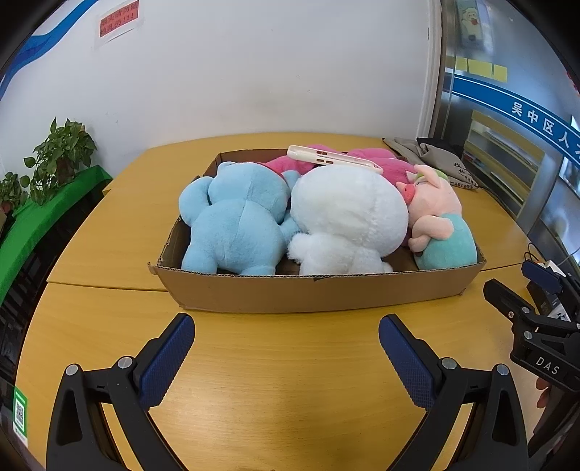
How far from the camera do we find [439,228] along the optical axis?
25.2 centimetres

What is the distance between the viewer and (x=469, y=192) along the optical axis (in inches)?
22.46

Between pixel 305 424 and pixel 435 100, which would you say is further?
pixel 435 100

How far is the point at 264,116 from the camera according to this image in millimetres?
826

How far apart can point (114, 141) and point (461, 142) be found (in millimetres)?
1695

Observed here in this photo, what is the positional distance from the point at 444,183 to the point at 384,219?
0.156m

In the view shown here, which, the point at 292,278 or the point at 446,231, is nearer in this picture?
the point at 292,278

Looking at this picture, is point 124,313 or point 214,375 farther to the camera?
point 124,313

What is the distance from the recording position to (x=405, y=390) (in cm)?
19.7

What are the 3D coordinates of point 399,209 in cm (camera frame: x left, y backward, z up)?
(-13.7, -24.2, 4.9)

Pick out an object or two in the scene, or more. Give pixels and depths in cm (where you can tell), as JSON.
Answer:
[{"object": "cardboard box", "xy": [319, 295], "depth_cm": 24.3}, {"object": "phone case", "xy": [334, 159]}, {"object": "white plush", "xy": [348, 217], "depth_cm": 23.7}, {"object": "table", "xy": [276, 380], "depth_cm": 21.8}]

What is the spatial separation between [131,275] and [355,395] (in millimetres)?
383

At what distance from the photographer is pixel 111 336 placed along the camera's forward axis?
0.770ft

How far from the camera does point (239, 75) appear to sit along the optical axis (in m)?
0.681

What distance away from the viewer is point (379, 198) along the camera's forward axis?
233mm

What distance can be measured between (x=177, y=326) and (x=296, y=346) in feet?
0.612

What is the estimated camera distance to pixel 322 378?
0.219m

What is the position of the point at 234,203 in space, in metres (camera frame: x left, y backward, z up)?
(0.063, -0.262, 0.057)
